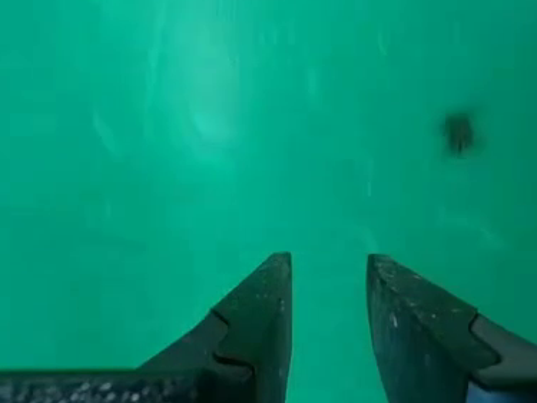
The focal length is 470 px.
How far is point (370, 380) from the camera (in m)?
0.265
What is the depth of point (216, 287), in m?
0.232
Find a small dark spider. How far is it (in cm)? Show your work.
Pixel: (458, 121)
Endpoints: (455, 114), (461, 153)
Span in pixels = √((461 - 455)² + (153 - 114)²) = 39 px
Physical span ≈ 2.4 cm
Depth = focal length × physical span / span in pixels = 470 × 2.4 / 39 = 28.9 cm
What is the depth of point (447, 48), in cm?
26.9
